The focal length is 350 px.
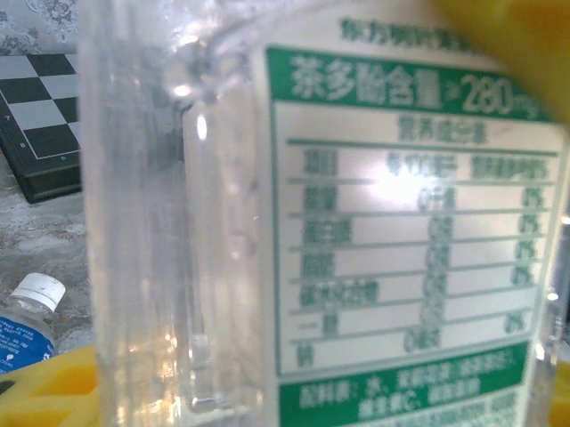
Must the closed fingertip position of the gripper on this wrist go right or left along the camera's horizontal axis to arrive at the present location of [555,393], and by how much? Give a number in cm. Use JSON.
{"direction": "right", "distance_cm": 4.3}

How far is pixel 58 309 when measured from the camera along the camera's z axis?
0.295 meters

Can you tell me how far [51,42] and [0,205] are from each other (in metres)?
0.217

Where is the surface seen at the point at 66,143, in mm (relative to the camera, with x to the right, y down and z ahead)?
(-225, -71, 349)

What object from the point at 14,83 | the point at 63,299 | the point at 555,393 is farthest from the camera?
the point at 14,83

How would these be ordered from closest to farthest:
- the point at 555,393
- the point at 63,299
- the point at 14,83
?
the point at 555,393, the point at 63,299, the point at 14,83

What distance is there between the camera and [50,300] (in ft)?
0.852

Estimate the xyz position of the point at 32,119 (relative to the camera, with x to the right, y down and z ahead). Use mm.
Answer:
(-261, -96, 350)

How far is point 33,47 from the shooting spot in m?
0.409

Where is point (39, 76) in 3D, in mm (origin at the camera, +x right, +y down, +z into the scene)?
(-281, -155, 388)

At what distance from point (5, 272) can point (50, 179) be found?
93 mm

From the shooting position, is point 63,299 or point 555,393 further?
point 63,299

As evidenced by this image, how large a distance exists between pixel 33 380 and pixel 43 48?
489 mm

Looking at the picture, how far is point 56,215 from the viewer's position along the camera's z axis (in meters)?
0.343

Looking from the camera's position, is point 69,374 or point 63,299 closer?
point 69,374

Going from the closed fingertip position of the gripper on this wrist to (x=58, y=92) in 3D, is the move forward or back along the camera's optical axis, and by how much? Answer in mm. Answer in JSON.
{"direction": "forward", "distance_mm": 292}

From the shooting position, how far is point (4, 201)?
13.08 inches

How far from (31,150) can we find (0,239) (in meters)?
0.087

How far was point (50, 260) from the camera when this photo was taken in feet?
1.036

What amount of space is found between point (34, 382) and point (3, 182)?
14.64 inches

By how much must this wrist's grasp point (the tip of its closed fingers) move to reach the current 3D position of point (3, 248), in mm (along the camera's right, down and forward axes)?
(-256, -4, 214)

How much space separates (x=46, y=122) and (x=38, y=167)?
0.063 m

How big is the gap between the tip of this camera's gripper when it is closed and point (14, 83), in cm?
44.0

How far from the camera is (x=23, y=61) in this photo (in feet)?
1.285

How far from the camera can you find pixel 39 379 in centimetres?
6.4

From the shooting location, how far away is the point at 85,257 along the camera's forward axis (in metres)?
0.329
